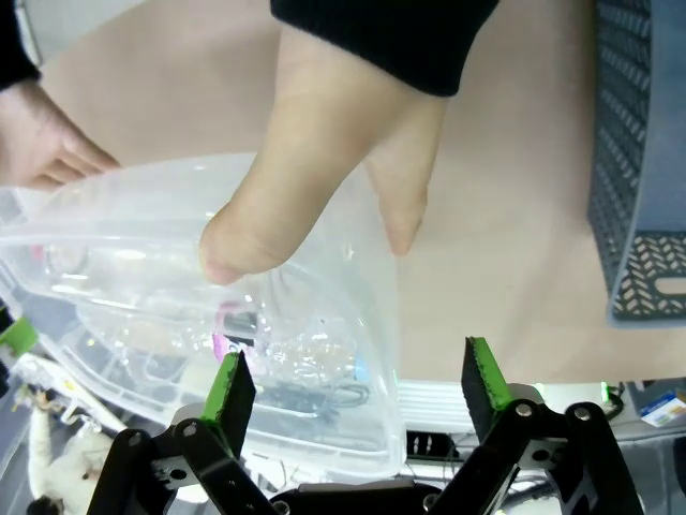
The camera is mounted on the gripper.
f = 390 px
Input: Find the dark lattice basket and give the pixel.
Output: (x=643, y=161)
